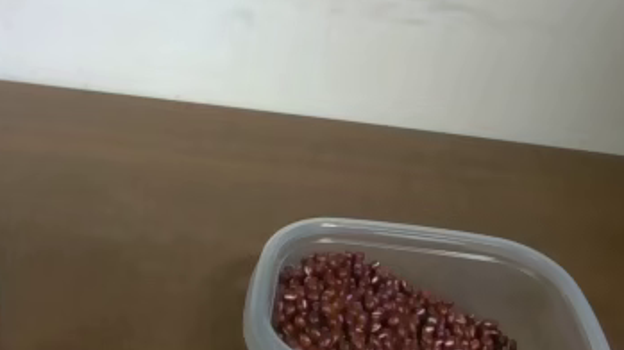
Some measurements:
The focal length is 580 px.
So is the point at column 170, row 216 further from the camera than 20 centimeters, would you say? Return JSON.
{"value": true}
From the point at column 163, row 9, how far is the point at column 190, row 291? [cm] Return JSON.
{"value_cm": 33.1}
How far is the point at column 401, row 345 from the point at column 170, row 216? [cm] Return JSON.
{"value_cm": 22.8}
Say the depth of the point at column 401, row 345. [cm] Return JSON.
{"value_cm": 26.5}
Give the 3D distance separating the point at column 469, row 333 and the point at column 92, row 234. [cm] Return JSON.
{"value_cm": 26.1}
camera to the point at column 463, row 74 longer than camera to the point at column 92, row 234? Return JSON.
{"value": true}
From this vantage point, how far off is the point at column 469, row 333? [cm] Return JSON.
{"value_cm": 29.3}
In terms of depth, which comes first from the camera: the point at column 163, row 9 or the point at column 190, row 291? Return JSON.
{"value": "point at column 190, row 291"}
